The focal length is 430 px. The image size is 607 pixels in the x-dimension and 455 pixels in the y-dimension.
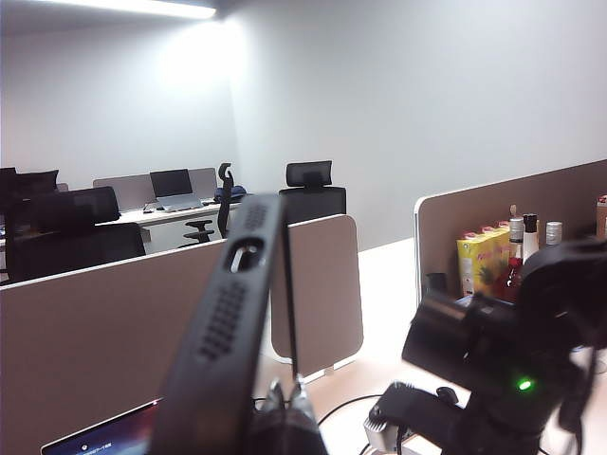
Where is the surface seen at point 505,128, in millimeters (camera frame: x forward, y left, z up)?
(2340, -1051, 542)

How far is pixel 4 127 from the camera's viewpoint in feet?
13.149

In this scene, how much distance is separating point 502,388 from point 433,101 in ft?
8.605

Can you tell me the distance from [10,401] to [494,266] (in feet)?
3.351

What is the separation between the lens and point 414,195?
2964 mm

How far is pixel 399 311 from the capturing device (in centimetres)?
125.7

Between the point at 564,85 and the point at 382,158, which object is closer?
the point at 564,85

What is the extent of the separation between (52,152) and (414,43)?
11.596 feet

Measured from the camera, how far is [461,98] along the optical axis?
2529 mm

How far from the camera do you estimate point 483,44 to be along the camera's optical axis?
7.732 feet

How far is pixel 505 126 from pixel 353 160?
4.272ft

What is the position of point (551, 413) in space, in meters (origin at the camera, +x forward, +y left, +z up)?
(0.306, -0.170, -0.131)

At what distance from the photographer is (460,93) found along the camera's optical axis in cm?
252.9

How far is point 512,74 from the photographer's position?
7.400ft

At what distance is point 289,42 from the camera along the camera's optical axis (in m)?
3.823

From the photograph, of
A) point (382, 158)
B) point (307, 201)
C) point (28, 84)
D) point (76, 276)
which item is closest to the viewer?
point (76, 276)

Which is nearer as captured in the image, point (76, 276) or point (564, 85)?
point (76, 276)

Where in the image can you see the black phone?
(223,352)
